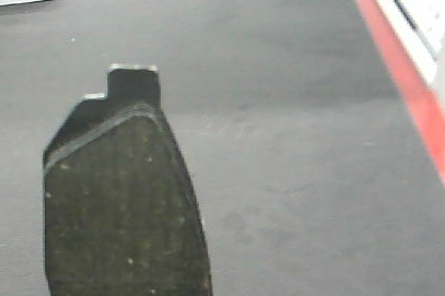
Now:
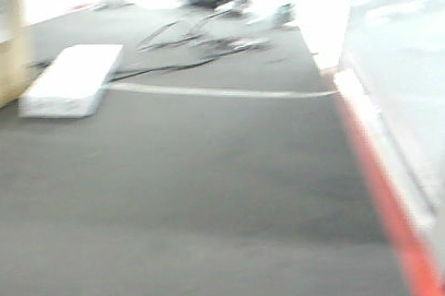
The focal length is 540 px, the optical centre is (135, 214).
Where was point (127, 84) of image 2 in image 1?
out of view
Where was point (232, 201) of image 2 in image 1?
[226, 73]
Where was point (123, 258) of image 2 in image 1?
hidden
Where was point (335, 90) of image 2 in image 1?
out of view
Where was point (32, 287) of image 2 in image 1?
[30, 193]
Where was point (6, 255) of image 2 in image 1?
out of view
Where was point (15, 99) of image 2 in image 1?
out of view
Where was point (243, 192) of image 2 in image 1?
[237, 62]
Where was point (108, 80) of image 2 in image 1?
out of view
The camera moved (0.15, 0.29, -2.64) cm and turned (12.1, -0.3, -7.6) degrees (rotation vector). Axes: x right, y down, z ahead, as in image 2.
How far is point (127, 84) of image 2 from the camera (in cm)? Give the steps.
Same point in image 1: out of view, so can't triangulate
Depth: about 141.2 cm
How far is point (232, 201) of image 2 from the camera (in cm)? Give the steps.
Same point in image 1: (226, 73)
Lens distortion: small
Corrected for the turn = (226, 73) rotated by (-12.1, 0.3, 7.6) degrees = (236, 203)
Parallax in x = 236 - 232 = 4 px, too small to triangulate
Depth: about 77.4 cm
